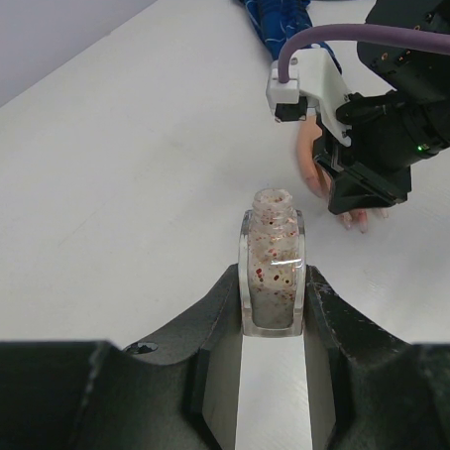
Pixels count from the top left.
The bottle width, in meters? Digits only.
0.020

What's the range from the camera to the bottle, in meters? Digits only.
0.119

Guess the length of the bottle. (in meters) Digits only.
0.047

